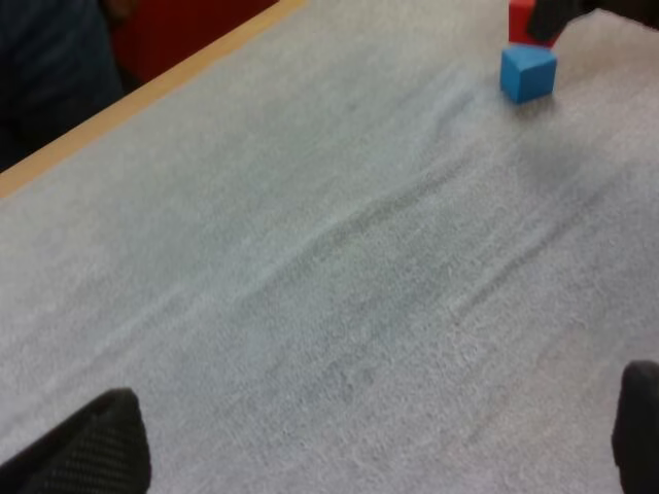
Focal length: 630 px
depth reading for point (290, 206) (cm) ... 56.4
point (285, 275) camera range (cm) ... 52.0
spatial distance point (335, 350) to point (448, 96) (cm) ... 28.9
sensor-to-point (98, 65) distance (cm) ... 78.5
distant one of point (394, 137), point (335, 350) ... point (394, 137)
foreground pick, point (448, 96) vs point (195, 315) ... point (195, 315)
Distance (point (290, 206), point (195, 315)) (cm) ... 13.0
true distance point (394, 137) to point (285, 275) (cm) ... 17.6
